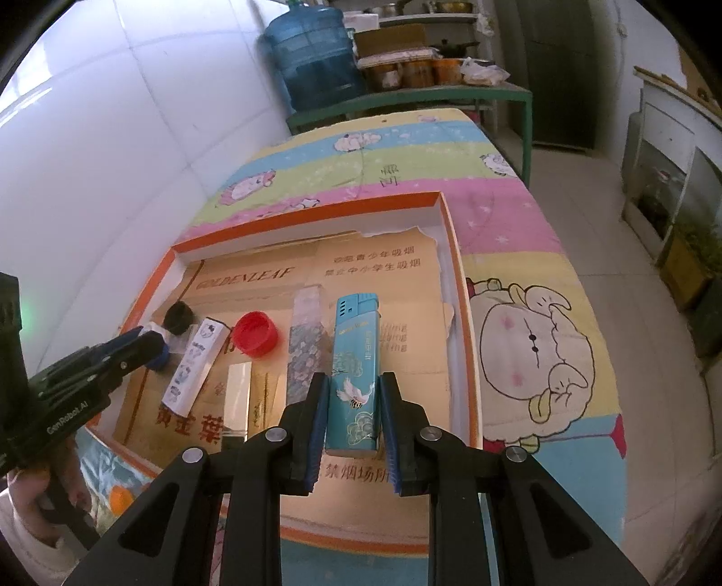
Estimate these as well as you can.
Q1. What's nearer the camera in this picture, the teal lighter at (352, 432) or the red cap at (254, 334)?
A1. The teal lighter.

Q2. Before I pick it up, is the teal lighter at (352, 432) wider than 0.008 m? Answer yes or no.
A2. Yes.

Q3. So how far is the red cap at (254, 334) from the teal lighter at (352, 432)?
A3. 108 mm.

